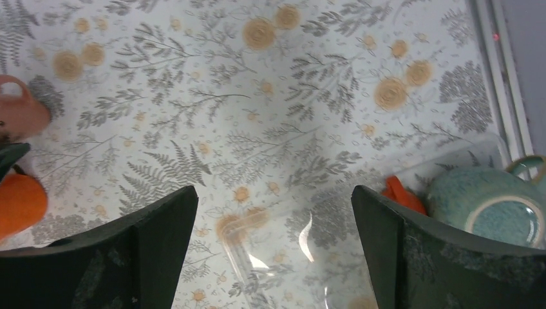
Project the fingertip-to-teal cup seen at <489, 206> vector onto the approach axis: how long is it (cm)? A rough figure will do. Digits only.
6

Compute the lateral displacement of the teal cup seen at <489, 206> from the center of the fingertips. Give it in cm. A rough figure will do.
right: 22

